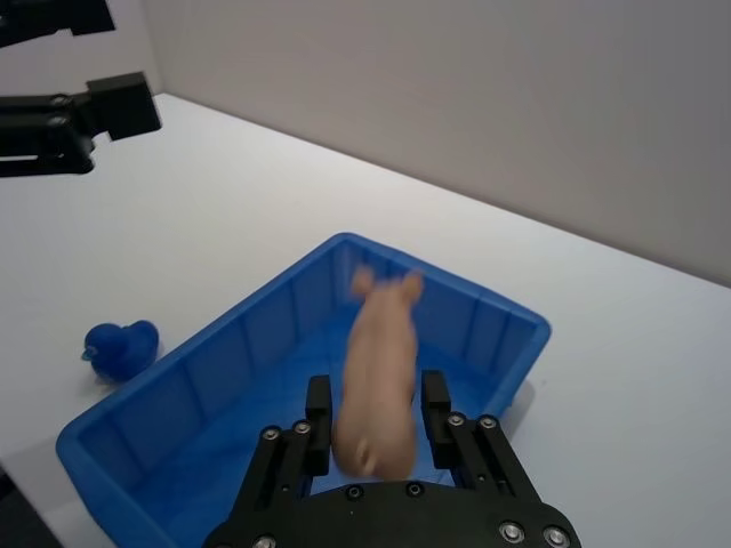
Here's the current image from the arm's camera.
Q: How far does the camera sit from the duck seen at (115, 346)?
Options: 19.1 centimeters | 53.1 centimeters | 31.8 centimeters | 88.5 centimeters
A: 31.8 centimeters
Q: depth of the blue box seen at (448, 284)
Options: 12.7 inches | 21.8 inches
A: 12.7 inches
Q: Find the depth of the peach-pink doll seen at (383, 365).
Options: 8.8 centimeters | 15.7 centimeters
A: 15.7 centimeters
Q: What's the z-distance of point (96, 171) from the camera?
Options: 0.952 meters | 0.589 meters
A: 0.589 meters
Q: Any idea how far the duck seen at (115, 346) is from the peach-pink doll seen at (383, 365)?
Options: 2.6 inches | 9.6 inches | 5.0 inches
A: 9.6 inches
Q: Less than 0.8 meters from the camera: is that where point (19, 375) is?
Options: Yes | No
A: Yes
